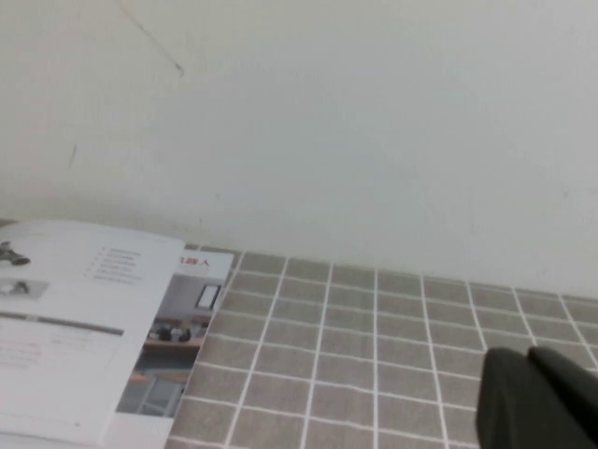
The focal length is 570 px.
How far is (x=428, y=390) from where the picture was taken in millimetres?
449

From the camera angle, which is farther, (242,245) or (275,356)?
(242,245)

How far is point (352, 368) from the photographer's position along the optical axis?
459 mm

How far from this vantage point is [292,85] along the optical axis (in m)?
0.529

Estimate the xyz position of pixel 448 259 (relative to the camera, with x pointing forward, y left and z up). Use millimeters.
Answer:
(607, -161, -24)

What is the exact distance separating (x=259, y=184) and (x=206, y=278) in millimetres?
116

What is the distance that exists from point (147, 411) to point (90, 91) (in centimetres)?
32.8

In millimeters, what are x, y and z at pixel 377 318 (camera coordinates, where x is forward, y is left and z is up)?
(530, -75, -76)

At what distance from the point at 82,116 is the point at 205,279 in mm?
205

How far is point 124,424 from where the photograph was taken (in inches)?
13.97

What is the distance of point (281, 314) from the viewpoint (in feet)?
1.680

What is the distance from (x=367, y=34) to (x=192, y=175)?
0.220 m

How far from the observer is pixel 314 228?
23.66 inches

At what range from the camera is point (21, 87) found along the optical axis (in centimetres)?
55.5

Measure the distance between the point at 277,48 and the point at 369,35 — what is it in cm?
8.3

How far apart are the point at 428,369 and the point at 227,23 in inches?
13.66

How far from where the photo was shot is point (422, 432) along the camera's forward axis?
40.5 cm

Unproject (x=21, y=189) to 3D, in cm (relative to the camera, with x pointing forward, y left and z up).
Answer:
(60.8, 29.4, 5.0)

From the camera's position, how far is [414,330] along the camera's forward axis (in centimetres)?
52.0
